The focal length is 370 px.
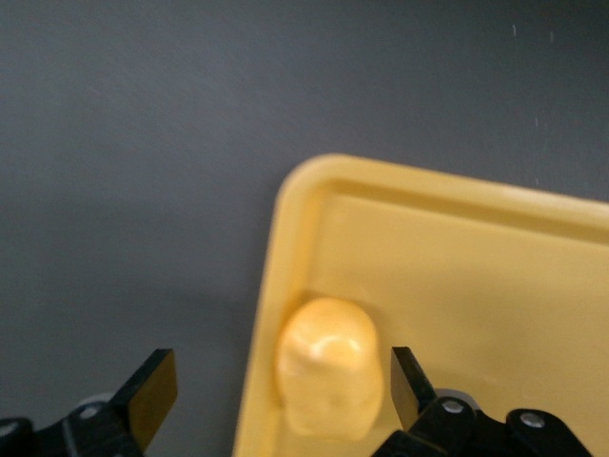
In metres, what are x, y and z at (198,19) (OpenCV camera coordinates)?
(-0.074, -0.145, 0.250)

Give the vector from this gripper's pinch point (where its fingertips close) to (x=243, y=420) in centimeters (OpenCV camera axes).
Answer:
(-3.4, 6.7, 8.9)

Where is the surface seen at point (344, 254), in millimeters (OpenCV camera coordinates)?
(26, 15, 255)

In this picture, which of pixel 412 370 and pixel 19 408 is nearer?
pixel 412 370

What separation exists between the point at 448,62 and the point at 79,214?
11.10 inches

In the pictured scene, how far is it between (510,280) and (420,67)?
15.4 cm

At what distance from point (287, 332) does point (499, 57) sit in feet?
0.721

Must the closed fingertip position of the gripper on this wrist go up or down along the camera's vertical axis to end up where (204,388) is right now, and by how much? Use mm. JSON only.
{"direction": "down", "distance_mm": 57}

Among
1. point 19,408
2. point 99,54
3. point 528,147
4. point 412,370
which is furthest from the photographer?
point 19,408

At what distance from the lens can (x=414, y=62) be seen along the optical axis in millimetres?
239

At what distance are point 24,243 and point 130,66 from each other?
0.520 ft

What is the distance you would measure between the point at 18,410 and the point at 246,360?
198mm

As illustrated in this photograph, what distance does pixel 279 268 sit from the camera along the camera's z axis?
23.8 centimetres

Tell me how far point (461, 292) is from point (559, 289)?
0.208 ft

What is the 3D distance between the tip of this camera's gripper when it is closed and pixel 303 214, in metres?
0.104

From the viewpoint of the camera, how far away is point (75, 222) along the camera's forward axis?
275mm

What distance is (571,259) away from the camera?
0.789ft

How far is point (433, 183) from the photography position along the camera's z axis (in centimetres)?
22.2

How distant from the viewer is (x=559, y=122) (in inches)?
9.22

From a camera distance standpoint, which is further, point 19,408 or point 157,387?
point 19,408

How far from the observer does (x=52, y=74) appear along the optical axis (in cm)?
26.4

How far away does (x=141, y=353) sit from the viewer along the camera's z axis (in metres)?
0.283

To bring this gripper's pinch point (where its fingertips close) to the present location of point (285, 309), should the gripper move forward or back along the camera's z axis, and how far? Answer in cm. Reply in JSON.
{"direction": "forward", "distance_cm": 8.1}

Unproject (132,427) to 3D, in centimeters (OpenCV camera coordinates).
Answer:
(-5.4, 6.1, 11.4)

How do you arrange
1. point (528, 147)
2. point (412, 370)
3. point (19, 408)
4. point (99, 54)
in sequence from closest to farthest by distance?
point (412, 370), point (528, 147), point (99, 54), point (19, 408)

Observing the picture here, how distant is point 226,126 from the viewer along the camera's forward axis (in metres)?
0.256

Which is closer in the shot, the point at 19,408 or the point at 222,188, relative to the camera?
the point at 222,188
